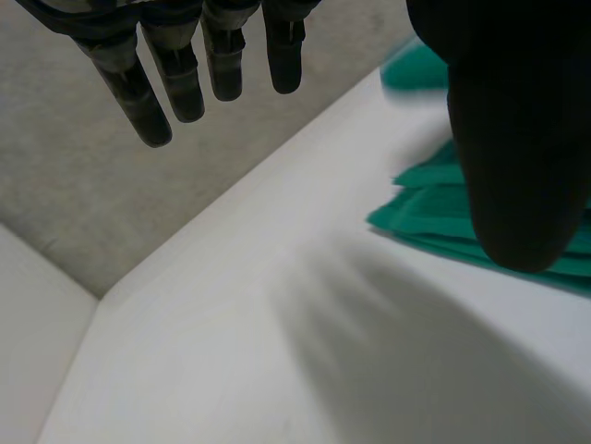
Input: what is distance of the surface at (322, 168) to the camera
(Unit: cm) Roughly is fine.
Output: Approximately 50cm.
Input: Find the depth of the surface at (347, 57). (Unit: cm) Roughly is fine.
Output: Depth: 72cm.
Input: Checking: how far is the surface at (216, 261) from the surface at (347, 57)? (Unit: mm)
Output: Close to 491mm.
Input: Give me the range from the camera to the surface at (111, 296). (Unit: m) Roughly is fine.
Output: It's roughly 0.68m from the lens.
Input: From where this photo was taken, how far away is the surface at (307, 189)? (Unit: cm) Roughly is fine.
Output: Close to 48cm.
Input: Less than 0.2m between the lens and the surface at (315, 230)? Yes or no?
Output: No
